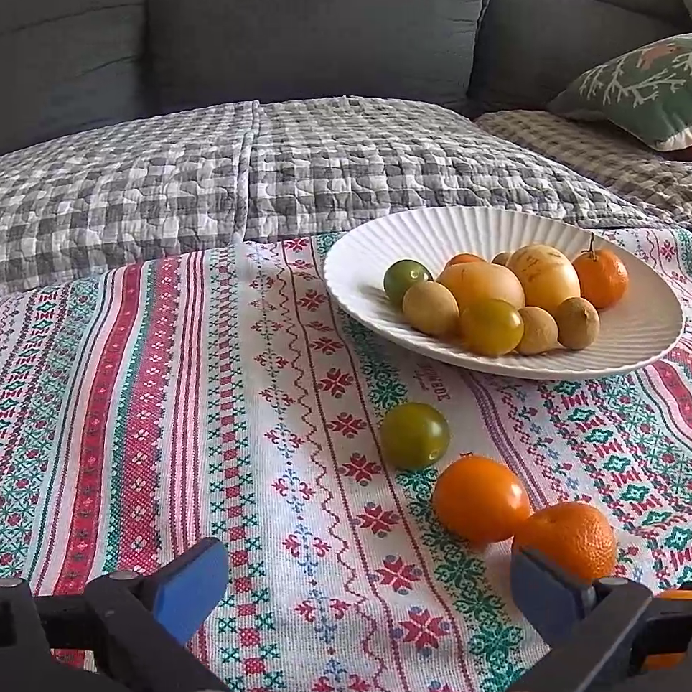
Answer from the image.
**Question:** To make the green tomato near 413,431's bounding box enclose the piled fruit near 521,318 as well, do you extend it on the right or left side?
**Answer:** Right.

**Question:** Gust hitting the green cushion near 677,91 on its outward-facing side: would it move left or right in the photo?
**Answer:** Left.

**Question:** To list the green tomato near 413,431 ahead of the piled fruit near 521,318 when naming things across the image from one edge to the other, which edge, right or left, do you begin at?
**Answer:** Left.

